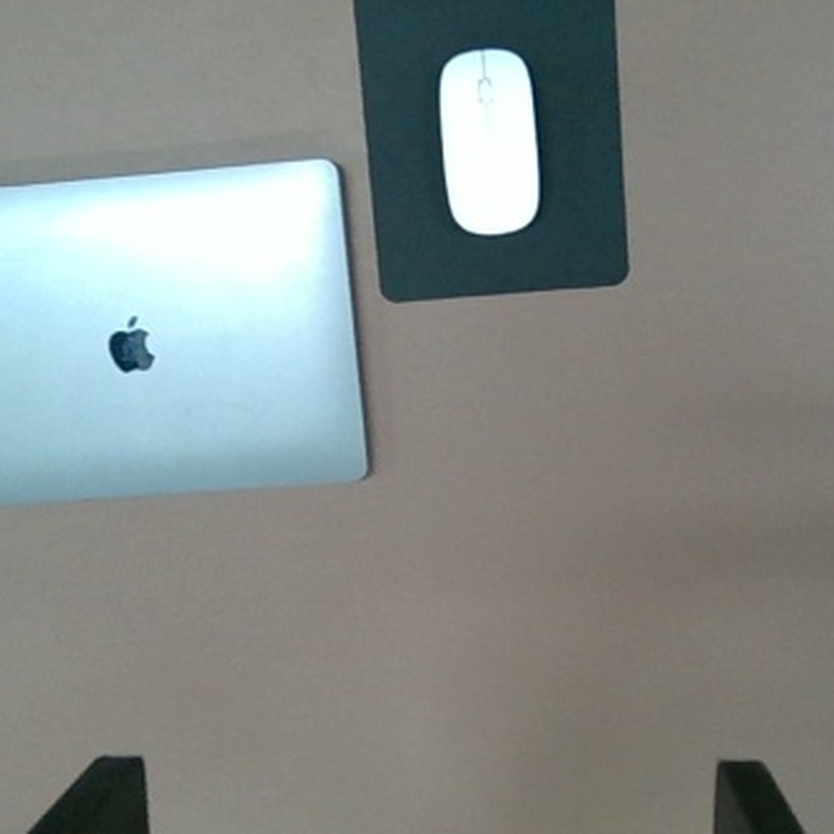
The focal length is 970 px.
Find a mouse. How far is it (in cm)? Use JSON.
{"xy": [486, 85], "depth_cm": 59.7}
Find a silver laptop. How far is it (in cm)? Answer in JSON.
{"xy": [143, 334], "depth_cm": 64.1}
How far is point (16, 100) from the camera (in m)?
0.62
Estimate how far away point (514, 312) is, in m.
0.64
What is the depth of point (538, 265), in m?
0.64
